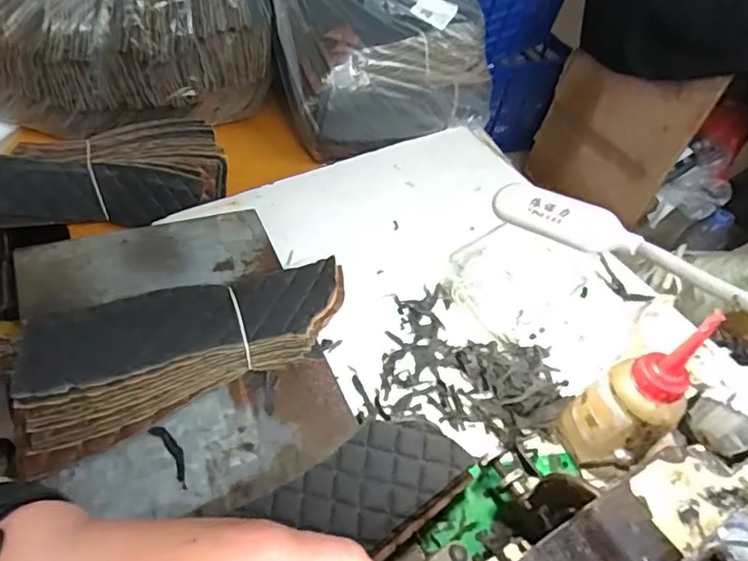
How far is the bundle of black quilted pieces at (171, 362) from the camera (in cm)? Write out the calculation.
Edges: (13, 412), (342, 268)
Actual span ≈ 31.2 cm
Apparent span = √((342 - 13)² + (412 - 268)²) = 359 px
Focal length ≈ 580 px
Distance = focal length · actual span / apparent span = 580 · 31.2 / 359 = 50.4 cm
